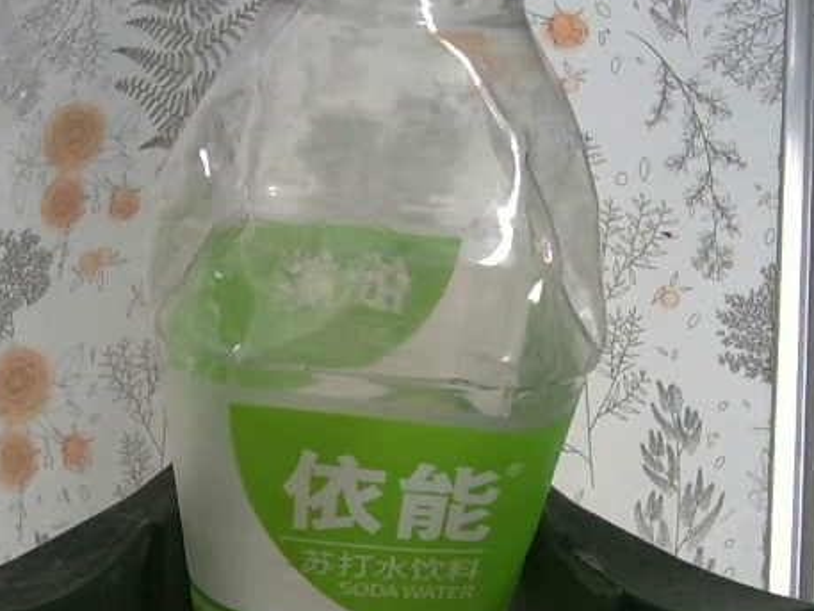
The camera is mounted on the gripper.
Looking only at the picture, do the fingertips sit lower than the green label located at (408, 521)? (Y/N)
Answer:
N
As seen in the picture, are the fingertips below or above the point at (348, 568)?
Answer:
above
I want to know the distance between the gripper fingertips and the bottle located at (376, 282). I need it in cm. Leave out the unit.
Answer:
6.8
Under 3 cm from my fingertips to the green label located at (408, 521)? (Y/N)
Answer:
N
